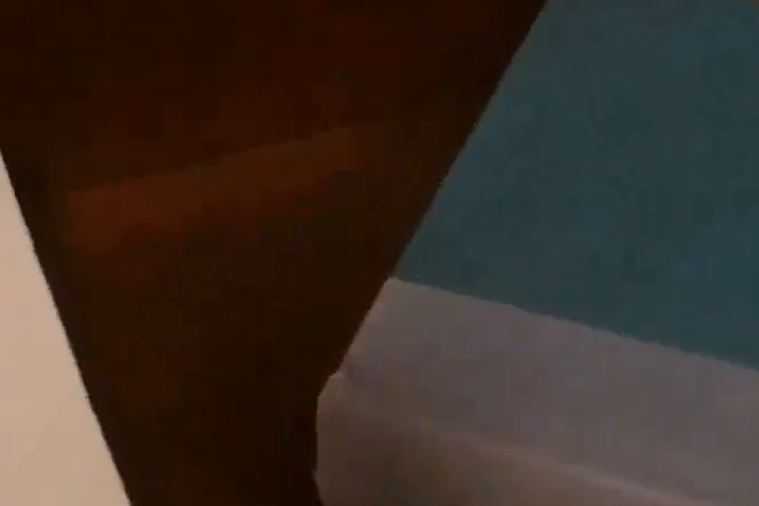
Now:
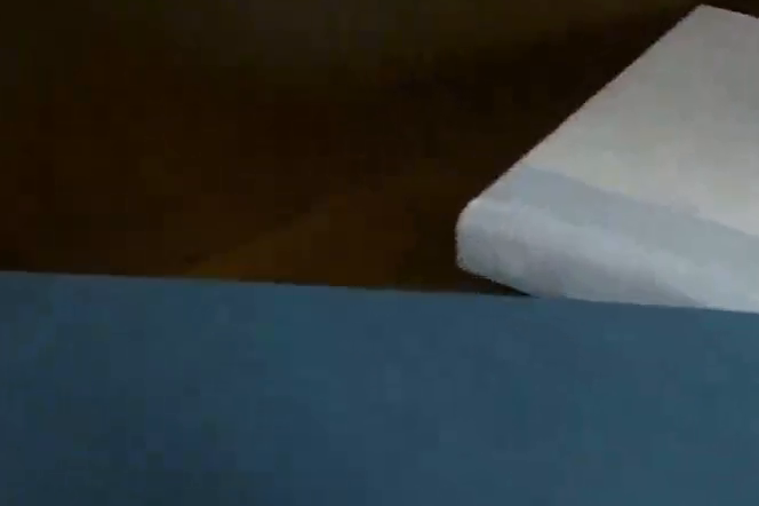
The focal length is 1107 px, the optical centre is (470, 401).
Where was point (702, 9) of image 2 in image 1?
out of view
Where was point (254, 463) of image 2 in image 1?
out of view
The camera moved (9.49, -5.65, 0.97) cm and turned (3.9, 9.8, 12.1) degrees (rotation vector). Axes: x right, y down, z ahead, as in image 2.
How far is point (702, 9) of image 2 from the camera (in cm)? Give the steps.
Same point in image 1: out of view, so can't triangulate
Depth ≈ 44.6 cm
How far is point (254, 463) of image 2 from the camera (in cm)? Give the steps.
Same point in image 1: out of view, so can't triangulate
Depth ≈ 23.0 cm
